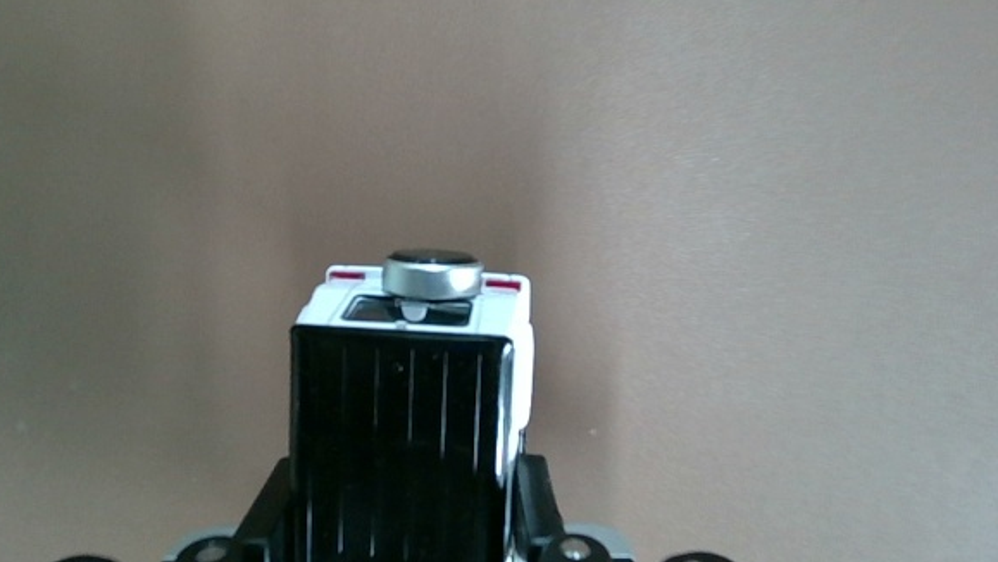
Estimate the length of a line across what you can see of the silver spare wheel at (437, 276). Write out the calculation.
Actual size ≈ 2.0 cm
Edge pixels: (381, 276), (481, 276)
Apparent size = 481 − 381 = 100 px
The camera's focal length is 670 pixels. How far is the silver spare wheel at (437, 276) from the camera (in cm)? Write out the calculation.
Depth = focal length × actual size / apparent size = 670 × 2.0 / 100 = 13.4 cm
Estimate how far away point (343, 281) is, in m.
0.15
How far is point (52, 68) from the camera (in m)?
0.20
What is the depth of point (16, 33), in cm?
19.8
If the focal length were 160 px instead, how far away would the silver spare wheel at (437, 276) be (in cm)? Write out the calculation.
Depth = focal length × actual size / apparent size = 160 × 2.0 / 100 = 3.2 cm
